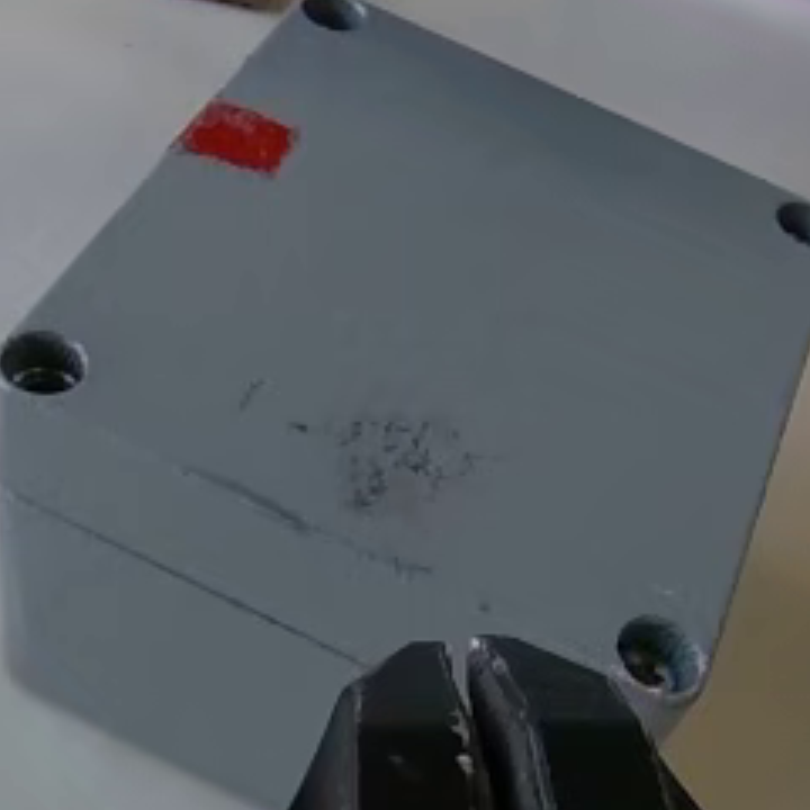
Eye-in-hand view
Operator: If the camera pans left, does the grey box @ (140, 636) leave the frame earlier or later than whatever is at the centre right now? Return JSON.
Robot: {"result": "later"}
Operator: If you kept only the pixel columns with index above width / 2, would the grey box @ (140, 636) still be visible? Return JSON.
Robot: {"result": "no"}
